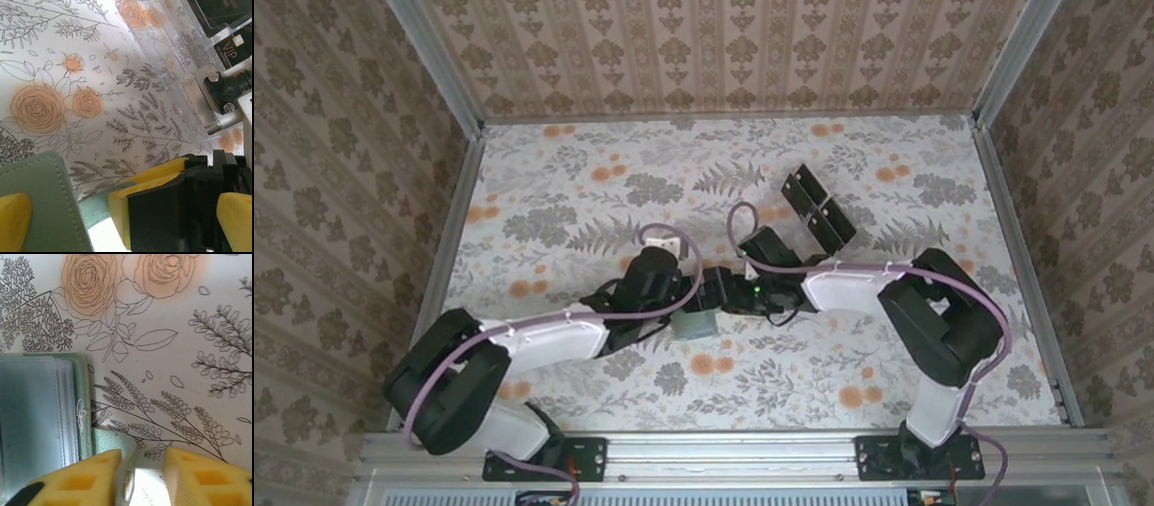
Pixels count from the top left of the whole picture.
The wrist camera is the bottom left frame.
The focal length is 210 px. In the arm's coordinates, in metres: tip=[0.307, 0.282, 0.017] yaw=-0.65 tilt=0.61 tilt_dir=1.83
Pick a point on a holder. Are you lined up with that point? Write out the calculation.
Holder: pixel (32, 411)
Going straight down, the gripper lands at: (150, 454)
Gap right in the image ≈ -0.057 m
Gap up in the image ≈ 0.019 m
Image right, in the arm's axes = (cos(yaw), sin(yaw)) = (cos(-0.65), sin(-0.65)) = (0.796, -0.605)
Image up, in the arm's axes = (-sin(yaw), cos(yaw)) = (0.605, 0.796)
Move = gap right × image right + gap up × image up = -0.057 × (0.796, -0.605) + 0.019 × (0.605, 0.796) = (-0.034, 0.050) m
Goal = tip + move = (0.307, 0.282) + (-0.034, 0.050) = (0.273, 0.332) m
Length of the move = √((-0.034)² + 0.050²) = 0.060 m
Lined up (within 0.02 m)? 0.060 ≥ 0.02, so no
